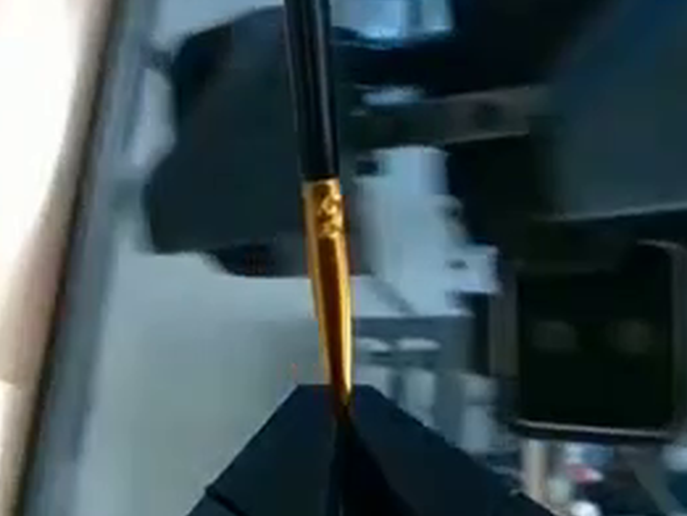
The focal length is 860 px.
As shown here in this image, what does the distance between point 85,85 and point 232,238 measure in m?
0.57

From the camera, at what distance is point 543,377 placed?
204 mm

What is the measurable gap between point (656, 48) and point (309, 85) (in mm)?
48

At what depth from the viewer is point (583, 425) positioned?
0.20 metres

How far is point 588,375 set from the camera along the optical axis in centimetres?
20.0

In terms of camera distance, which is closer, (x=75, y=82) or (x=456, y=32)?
(x=456, y=32)

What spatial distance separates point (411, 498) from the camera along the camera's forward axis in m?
0.07

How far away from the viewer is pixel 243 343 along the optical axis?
106.70 inches

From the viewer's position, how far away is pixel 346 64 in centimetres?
19.1

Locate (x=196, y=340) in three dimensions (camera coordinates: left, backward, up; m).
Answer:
(0.429, -2.444, -0.239)

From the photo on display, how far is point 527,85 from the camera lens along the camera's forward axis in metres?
0.18

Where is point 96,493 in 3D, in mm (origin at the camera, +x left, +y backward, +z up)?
(593, -1988, -562)

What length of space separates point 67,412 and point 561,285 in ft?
1.60

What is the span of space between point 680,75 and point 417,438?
6.4cm

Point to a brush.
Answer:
[304, 132]

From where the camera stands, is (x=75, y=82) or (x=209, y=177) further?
(x=75, y=82)

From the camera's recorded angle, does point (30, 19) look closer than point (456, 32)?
No

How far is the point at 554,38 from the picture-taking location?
174 mm
